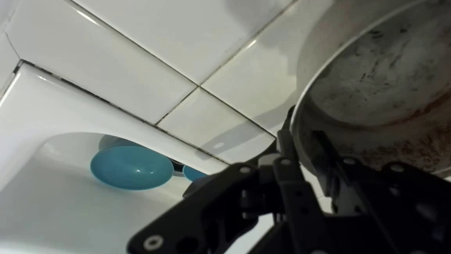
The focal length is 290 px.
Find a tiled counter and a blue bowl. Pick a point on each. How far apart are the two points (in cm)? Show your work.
Tiled counter: at (242, 81), depth ≈ 21.4 cm
Blue bowl: at (133, 168), depth ≈ 55.0 cm
Difference in the image plane ≈ 25.5 cm
Depth difference = 55.0 − 21.4 = 33.6 cm
Total distance = √(difference in the image plane² + depth difference²) = √(25.5² + 33.6²) = 42.2 cm
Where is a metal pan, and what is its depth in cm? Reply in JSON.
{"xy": [391, 66], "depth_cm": 21.1}
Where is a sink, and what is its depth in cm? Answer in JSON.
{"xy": [70, 105], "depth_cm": 21.0}
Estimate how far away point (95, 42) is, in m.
0.179
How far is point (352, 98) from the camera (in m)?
0.228
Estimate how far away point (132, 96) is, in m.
0.213
